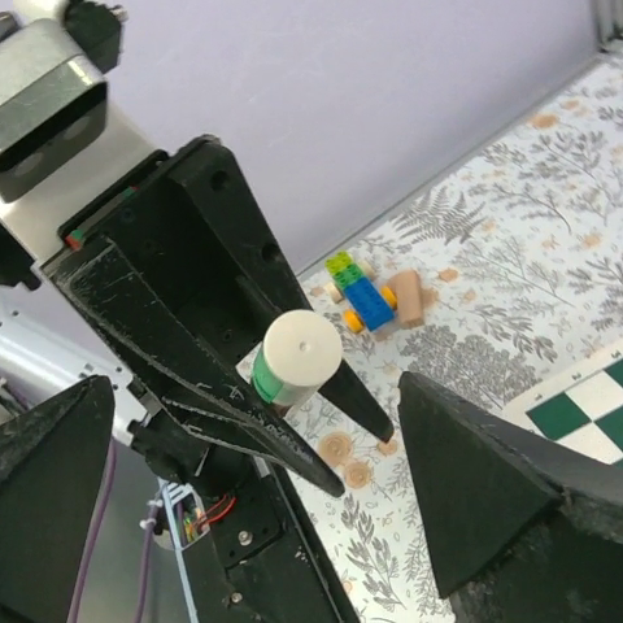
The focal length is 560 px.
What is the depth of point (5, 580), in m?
0.087
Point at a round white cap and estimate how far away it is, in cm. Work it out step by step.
Position in the image: (303, 344)
Endpoints: (274, 320), (330, 376)
Span in pixels = sqrt((330 - 274)^2 + (376 - 320)^2) = 79 px
Real span: about 2.3 cm
Distance = focal length * real span / span in pixels = 560 * 2.3 / 79 = 16.3 cm
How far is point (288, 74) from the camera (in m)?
0.710
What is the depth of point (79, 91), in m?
0.148
